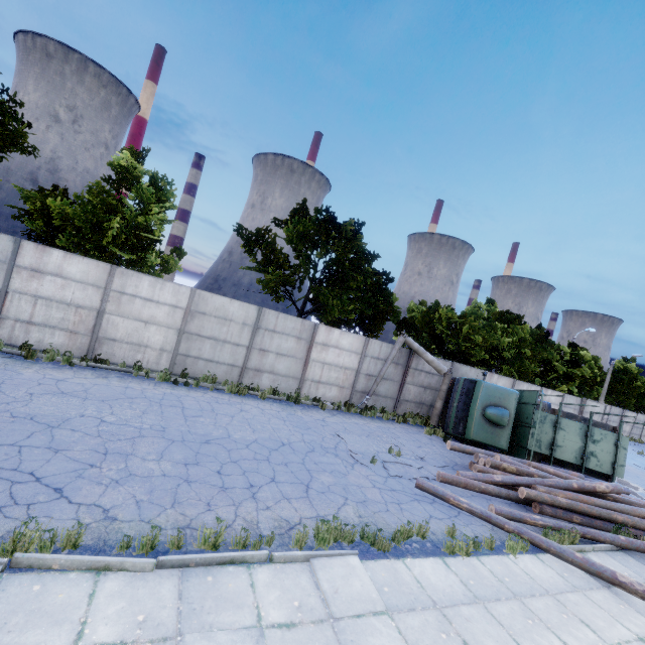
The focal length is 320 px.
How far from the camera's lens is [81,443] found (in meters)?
6.87

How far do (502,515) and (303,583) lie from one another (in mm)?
6728

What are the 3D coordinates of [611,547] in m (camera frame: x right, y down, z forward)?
(8.11, 6.33, 9.06)

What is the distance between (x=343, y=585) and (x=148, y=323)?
451 inches

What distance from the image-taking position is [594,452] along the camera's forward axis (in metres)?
15.9

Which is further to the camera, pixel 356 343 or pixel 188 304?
pixel 356 343

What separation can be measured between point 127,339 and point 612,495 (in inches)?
733

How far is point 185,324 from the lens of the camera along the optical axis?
1342 cm

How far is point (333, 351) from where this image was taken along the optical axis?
16.2m

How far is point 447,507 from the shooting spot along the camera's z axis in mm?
8844

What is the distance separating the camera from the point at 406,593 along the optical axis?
538 cm

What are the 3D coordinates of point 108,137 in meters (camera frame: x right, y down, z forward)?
(-51.26, -44.26, 77.19)

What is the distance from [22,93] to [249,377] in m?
94.6

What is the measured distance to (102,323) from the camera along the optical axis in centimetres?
1232

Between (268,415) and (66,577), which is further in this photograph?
(268,415)

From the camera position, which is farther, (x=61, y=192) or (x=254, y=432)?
(x=61, y=192)

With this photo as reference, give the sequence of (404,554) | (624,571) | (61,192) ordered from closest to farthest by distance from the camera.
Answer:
1. (404,554)
2. (624,571)
3. (61,192)

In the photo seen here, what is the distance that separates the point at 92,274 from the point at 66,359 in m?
3.19

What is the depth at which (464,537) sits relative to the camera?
757 centimetres

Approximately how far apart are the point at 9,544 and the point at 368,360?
14356 mm

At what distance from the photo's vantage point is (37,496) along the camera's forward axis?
5152 mm

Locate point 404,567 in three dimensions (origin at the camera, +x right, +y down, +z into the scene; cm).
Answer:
(152, 454, 596)

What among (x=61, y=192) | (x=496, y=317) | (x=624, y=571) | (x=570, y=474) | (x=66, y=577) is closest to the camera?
(x=66, y=577)
